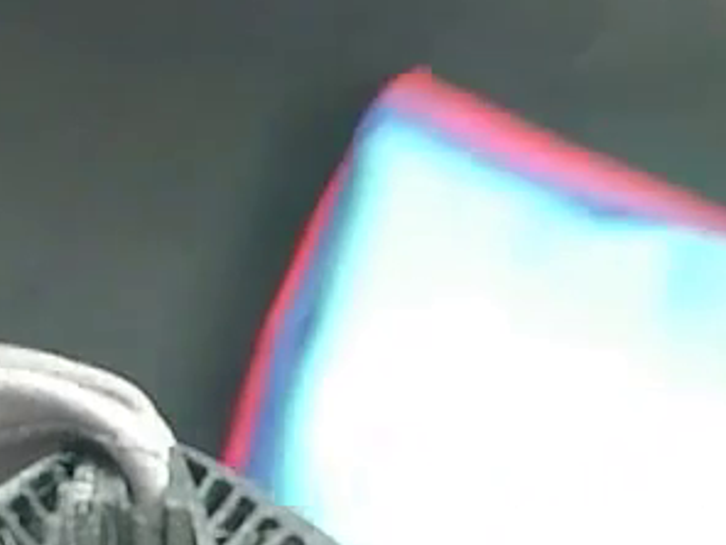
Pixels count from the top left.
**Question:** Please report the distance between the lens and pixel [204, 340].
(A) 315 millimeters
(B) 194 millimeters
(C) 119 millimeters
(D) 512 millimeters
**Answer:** (A) 315 millimeters

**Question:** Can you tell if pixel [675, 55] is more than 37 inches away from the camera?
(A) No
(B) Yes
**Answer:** (A) No

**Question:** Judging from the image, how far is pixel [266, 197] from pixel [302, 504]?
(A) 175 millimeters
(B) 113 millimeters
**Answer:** (B) 113 millimeters

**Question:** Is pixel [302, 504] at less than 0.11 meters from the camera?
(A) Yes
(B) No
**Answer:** (B) No

